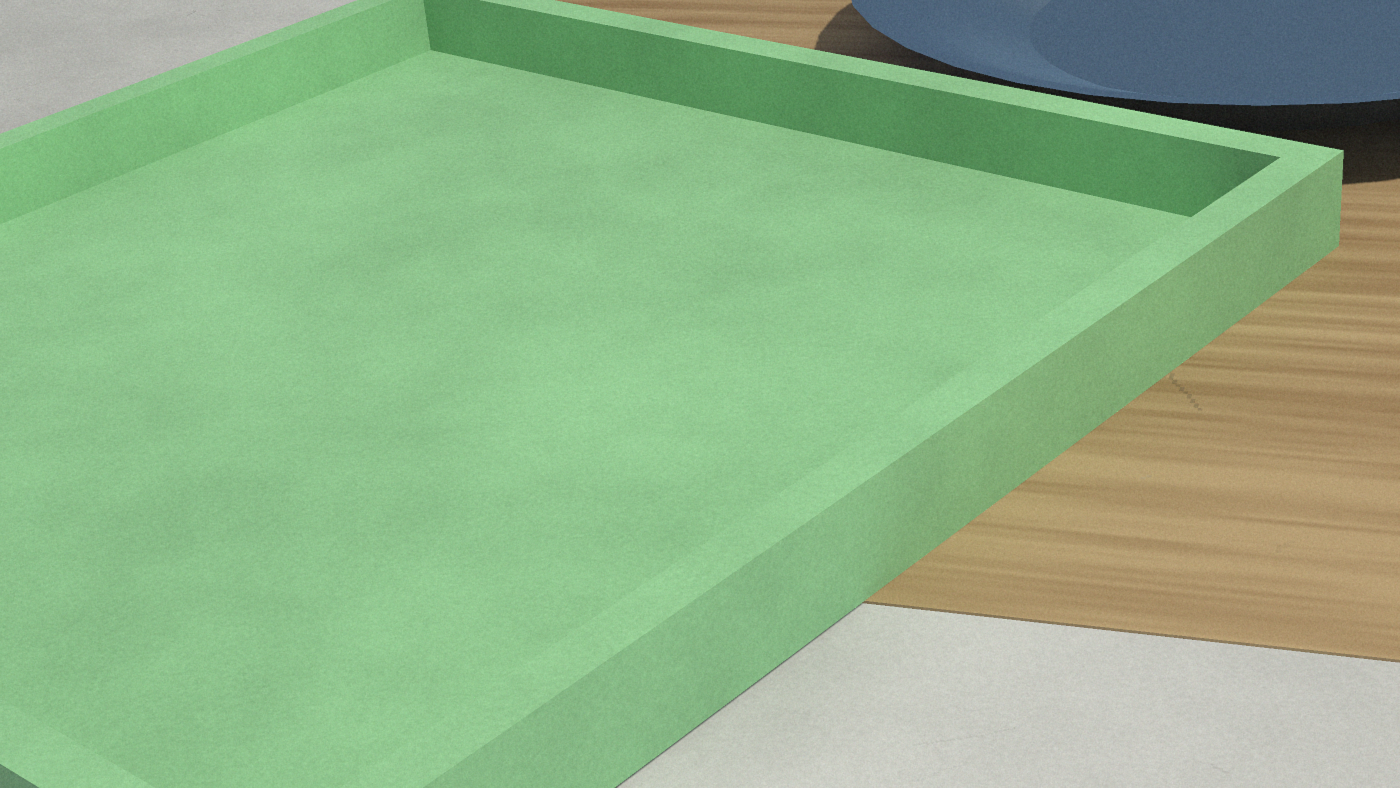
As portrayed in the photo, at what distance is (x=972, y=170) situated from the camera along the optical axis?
1.395 feet

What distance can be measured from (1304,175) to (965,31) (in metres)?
0.12

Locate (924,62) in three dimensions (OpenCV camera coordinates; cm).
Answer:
(4.9, -7.2, 49.1)

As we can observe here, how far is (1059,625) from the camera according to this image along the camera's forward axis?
293 millimetres

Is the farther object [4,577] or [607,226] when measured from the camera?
[607,226]

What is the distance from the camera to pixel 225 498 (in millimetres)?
336

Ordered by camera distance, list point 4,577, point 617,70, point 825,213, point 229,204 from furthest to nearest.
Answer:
point 617,70, point 229,204, point 825,213, point 4,577

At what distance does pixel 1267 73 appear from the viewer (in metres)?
0.46

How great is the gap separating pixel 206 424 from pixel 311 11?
23.1cm

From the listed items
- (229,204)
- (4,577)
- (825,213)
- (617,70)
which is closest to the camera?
(4,577)

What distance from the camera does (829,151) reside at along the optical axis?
1.444 feet

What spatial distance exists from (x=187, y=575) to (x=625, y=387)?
77mm

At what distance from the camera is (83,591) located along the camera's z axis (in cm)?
31.5

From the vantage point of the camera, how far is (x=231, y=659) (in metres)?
0.30

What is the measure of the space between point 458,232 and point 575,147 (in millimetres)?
44

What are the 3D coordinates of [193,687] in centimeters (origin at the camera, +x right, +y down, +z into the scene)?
(-6.5, 3.8, 29.1)

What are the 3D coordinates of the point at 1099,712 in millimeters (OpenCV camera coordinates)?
(49, 39, 275)

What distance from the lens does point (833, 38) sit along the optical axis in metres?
0.51

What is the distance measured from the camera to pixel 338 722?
0.923 feet

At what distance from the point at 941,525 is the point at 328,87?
23.5 cm

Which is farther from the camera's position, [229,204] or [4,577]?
[229,204]

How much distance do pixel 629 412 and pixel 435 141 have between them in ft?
0.44

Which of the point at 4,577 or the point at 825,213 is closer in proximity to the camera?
the point at 4,577
